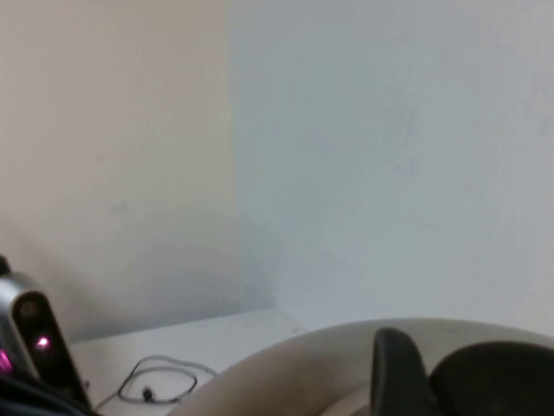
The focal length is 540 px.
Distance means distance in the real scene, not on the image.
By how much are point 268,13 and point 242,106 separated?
0.163 m

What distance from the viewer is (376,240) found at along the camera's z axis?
0.683m

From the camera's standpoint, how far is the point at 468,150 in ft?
1.797

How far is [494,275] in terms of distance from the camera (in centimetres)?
54.3

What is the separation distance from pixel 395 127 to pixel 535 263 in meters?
0.217

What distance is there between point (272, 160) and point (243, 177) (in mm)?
102

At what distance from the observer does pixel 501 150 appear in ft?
1.698

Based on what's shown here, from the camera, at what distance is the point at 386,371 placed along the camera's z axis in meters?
0.092

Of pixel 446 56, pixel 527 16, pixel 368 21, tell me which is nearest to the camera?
pixel 527 16

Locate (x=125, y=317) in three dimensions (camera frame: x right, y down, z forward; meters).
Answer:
(-0.263, 0.190, 0.938)

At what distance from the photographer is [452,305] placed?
1.949 ft

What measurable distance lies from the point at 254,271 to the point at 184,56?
0.386m

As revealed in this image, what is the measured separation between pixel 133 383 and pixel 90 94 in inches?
17.20

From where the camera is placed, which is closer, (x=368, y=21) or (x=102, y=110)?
(x=368, y=21)

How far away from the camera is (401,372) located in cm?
9.2

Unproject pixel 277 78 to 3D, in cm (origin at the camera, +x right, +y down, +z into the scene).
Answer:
(0.1, -19.5, 81.9)

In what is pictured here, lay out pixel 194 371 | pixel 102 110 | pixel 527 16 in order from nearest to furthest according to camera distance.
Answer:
pixel 527 16
pixel 194 371
pixel 102 110

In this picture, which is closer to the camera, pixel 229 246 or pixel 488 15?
pixel 488 15

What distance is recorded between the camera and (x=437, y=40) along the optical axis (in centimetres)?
56.3

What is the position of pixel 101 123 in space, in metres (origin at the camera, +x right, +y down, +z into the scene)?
(-0.277, -0.133, 0.859)

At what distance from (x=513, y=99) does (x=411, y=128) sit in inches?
5.03

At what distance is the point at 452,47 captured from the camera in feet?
1.803

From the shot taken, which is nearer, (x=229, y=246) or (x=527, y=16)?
(x=527, y=16)
